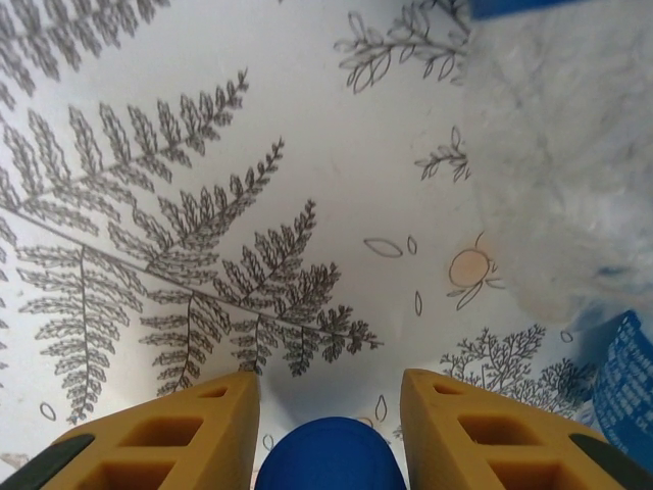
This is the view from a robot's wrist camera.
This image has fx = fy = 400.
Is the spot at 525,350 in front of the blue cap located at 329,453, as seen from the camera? Nope
